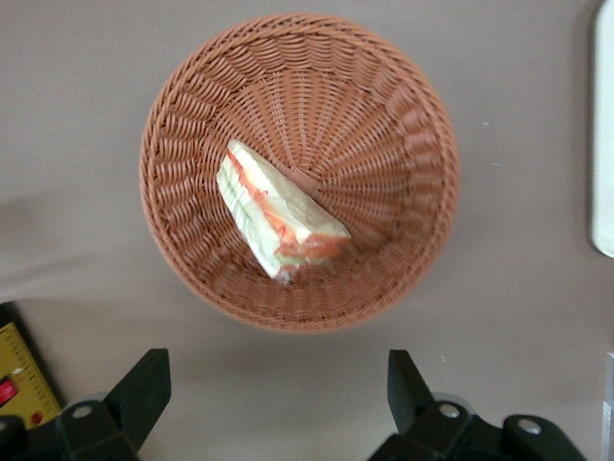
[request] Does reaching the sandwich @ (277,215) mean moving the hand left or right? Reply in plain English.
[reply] The sandwich @ (277,215) is positioned to the gripper's left.
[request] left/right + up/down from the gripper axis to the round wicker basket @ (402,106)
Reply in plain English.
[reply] The alignment correction needed for the round wicker basket @ (402,106) in the tool frame is 9.8 centimeters right and 13.9 centimeters up.
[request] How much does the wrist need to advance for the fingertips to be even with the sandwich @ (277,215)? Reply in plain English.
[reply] The along-axis distance from the fingertips to the sandwich @ (277,215) works out to 14.0 centimeters.
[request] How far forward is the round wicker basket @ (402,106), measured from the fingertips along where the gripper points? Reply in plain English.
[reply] Along where the gripper points, the separation between its tips and the round wicker basket @ (402,106) is 20.0 centimeters.
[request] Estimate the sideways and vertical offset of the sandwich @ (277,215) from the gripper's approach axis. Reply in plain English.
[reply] The alignment correction needed for the sandwich @ (277,215) in the gripper frame is 1.2 centimeters left and 4.6 centimeters up.
